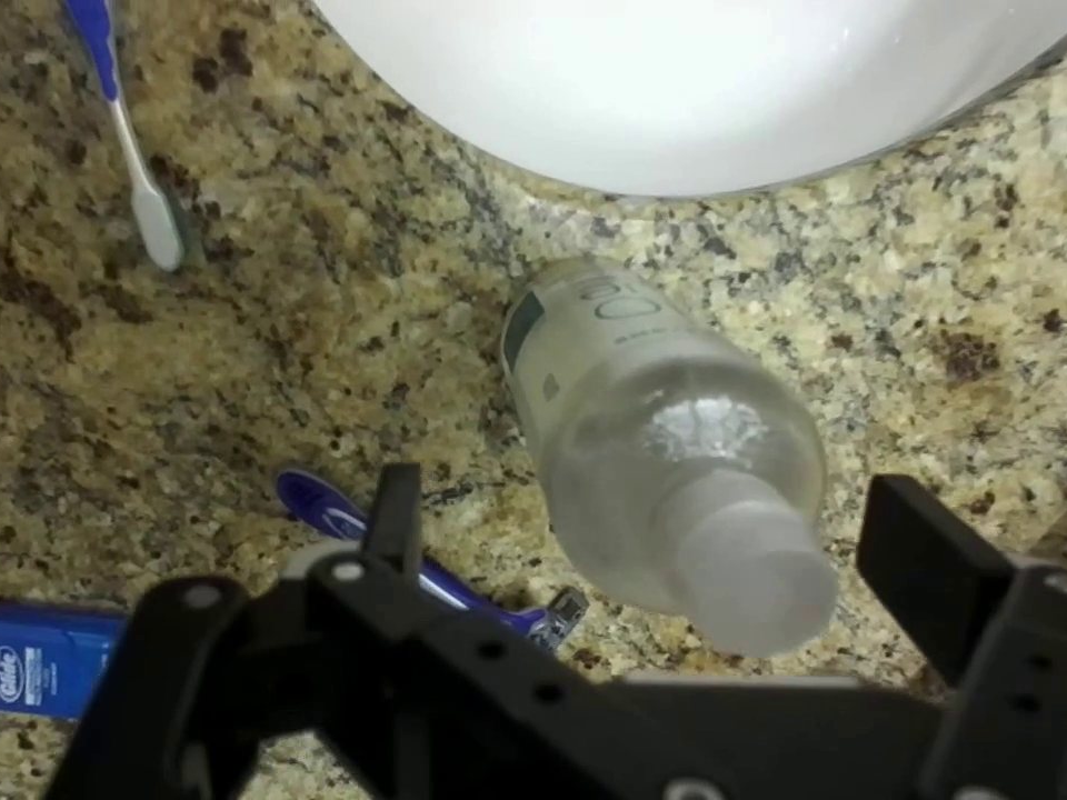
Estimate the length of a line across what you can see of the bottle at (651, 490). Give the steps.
Actual size: about 5.6 cm
Edges: (589, 579), (748, 355)
Size in pixels = sqrt((748 - 589)^2 + (579 - 355)^2) = 275 px
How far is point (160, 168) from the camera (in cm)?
25.2
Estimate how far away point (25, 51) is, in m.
0.24
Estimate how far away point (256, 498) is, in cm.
29.1
